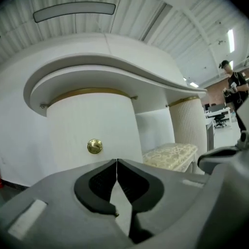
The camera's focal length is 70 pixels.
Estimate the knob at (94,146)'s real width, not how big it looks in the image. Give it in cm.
Just about 2.9 centimeters.
